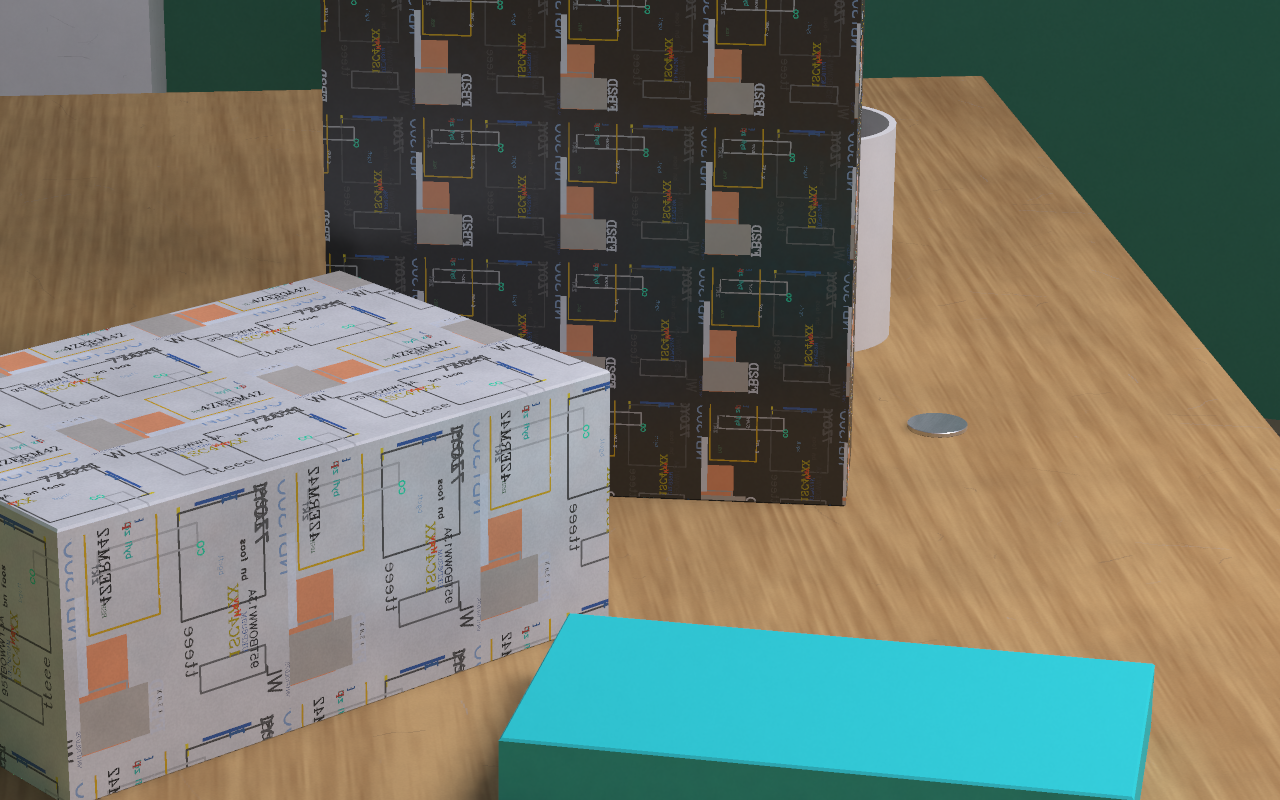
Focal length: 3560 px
more remote of the spot at pixel <316, 268> and the spot at pixel <307, 515> ... the spot at pixel <316, 268>
nearest to cam (the coin located at <937, 425>|the spot at pixel <1142, 47>) ... the coin located at <937, 425>
camera depth of the spot at pixel <348, 638> ... 3.8 ft
deeper of the spot at pixel <187, 162> and the spot at pixel <134, 335> ... the spot at pixel <187, 162>
straight-line distance the spot at pixel <307, 515> to the coin located at <937, 425> ... 1.2 ft
3D distance between the spot at pixel <1012, 421> and the spot at pixel <348, 638> ... 1.2 ft
